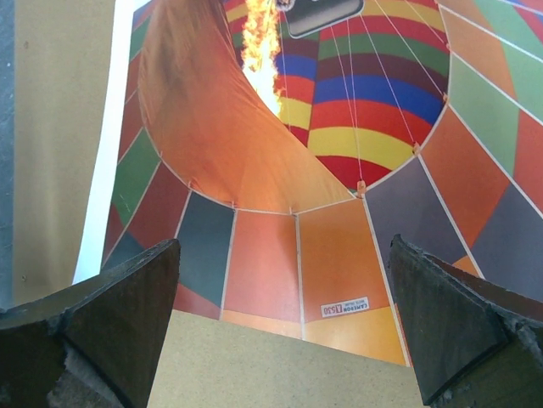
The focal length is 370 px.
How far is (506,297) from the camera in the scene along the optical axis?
84 mm

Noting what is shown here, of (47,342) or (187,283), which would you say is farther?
(187,283)

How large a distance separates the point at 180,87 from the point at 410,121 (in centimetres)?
14.0

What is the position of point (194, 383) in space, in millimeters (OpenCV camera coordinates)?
(-44, 105, 214)

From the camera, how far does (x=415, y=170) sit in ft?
0.55

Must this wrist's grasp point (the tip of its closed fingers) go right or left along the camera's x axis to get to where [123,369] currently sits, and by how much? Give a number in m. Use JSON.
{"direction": "left", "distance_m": 0.045}

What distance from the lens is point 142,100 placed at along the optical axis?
0.24 m

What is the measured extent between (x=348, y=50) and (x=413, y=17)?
3.4cm

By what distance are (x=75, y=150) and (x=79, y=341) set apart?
0.725ft

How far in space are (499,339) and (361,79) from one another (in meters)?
0.14

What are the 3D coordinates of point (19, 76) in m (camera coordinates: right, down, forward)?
(-0.197, -0.100, 0.294)

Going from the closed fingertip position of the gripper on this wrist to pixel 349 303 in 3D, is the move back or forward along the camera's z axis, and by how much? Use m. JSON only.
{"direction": "forward", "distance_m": 0.030}

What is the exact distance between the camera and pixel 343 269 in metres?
0.18

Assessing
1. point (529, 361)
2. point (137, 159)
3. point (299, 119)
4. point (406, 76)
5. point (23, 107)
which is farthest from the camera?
point (23, 107)

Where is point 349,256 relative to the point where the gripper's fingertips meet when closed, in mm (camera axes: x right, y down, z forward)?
(33, 8, 31)

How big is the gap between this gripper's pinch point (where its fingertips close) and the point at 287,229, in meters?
0.05

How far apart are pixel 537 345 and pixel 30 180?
1.053 ft

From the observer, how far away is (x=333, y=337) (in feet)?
0.60

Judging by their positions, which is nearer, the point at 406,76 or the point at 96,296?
the point at 96,296

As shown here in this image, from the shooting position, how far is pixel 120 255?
242mm

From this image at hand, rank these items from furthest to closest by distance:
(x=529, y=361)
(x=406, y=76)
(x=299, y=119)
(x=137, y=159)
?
(x=137, y=159) → (x=299, y=119) → (x=406, y=76) → (x=529, y=361)

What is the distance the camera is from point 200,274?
216 mm

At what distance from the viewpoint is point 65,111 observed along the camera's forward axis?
0.27 metres

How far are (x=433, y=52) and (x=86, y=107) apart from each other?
0.745 ft

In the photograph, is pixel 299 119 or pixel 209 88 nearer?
pixel 299 119

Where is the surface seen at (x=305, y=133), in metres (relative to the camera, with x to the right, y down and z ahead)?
(0.018, -0.037, 0.193)

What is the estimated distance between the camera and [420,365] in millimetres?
113
